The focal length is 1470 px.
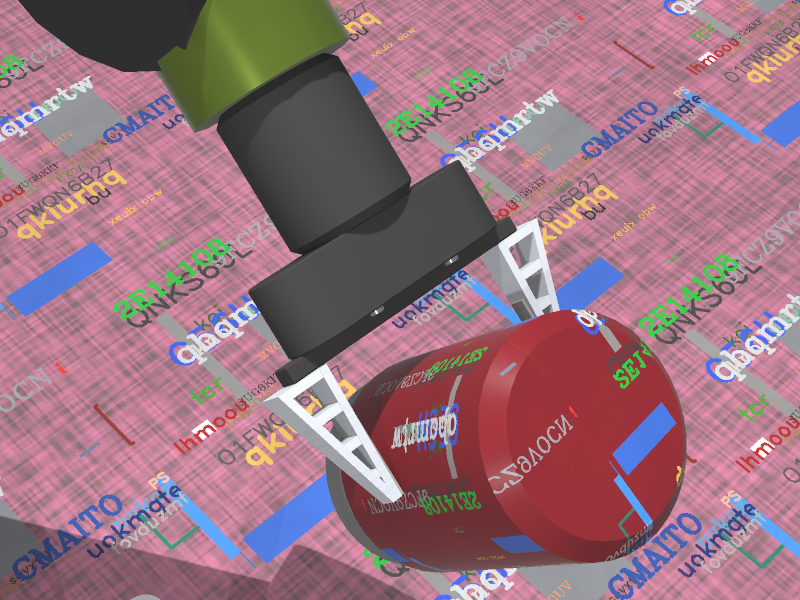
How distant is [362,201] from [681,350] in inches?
18.84

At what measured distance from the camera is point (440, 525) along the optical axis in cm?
46.2

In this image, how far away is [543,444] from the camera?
0.43 meters

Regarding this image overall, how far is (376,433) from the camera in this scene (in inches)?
19.13

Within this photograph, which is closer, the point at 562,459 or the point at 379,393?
the point at 562,459

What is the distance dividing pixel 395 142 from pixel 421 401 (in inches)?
21.80

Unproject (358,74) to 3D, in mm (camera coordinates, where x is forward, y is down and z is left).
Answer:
(1040, -159, 29)

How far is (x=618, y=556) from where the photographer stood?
0.44 metres

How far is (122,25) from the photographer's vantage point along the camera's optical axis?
45.9 cm

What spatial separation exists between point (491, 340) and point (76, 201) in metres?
0.57

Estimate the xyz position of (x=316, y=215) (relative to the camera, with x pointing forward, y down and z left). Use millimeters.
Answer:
(462, -26, 26)

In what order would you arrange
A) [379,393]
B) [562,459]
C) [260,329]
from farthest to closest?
[260,329] → [379,393] → [562,459]

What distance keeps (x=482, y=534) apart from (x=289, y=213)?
117mm

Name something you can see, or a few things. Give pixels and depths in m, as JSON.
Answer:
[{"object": "jar", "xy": [519, 449], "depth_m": 0.427}]

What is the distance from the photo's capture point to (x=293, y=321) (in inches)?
17.97

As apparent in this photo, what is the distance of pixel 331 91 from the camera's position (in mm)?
462

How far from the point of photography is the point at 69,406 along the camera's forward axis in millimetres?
868

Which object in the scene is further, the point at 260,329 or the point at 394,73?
the point at 394,73
